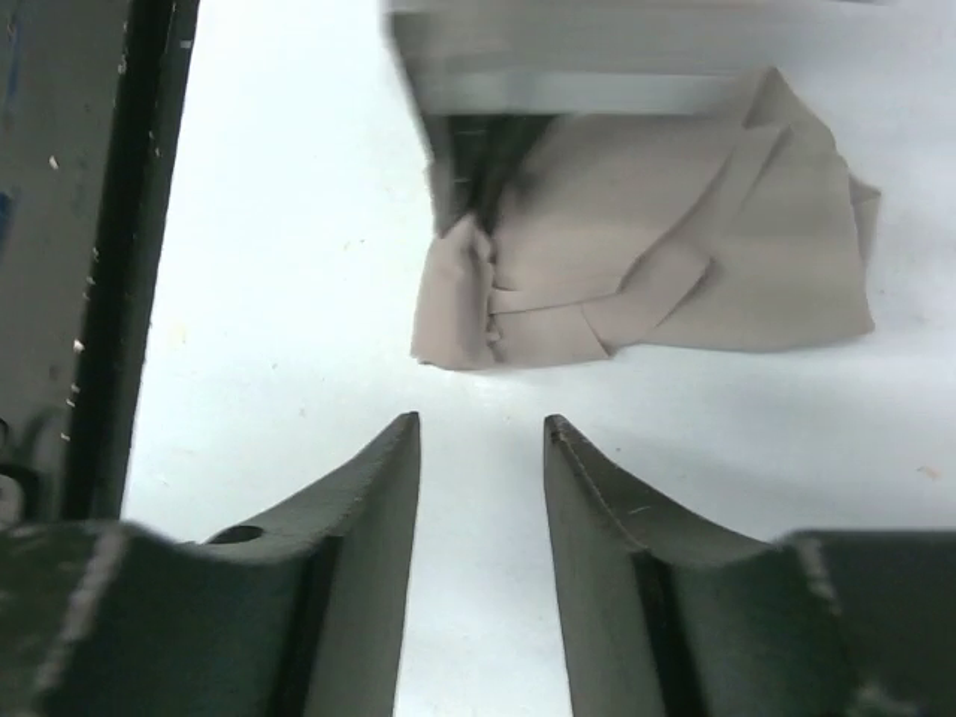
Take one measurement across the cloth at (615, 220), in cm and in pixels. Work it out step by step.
Physical size ~ 15.3 cm
Endpoints: (446, 232), (877, 203)
Size in the image = sqrt((877 - 446)**2 + (232 - 203)**2) = 432 px
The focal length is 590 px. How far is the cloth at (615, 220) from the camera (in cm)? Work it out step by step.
Depth = focal length * physical size / size in the image = 590 * 15.3 / 432 = 20.9 cm
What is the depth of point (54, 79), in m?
0.279
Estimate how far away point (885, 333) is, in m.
0.202
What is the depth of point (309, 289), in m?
0.252
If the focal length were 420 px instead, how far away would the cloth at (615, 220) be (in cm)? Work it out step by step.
Depth = focal length * physical size / size in the image = 420 * 15.3 / 432 = 14.9 cm
